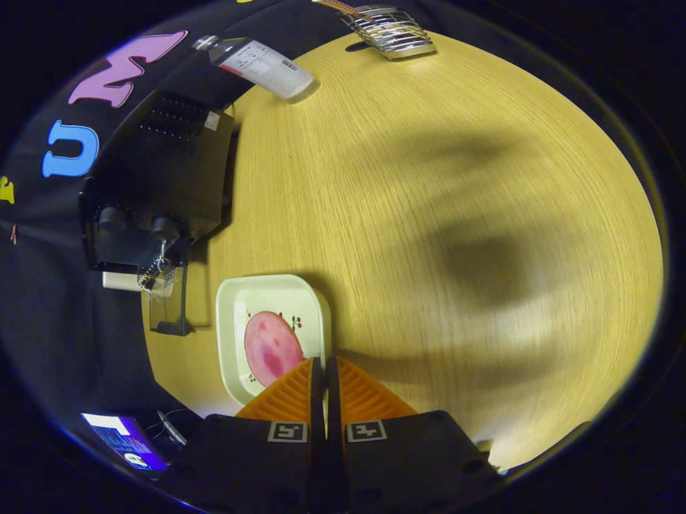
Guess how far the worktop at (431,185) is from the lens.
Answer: 144 mm
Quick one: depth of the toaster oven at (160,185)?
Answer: 181 mm
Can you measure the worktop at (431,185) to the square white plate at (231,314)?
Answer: 222 mm
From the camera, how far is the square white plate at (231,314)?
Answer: 212 mm
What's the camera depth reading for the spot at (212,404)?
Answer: 270 mm
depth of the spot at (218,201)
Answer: 244 mm
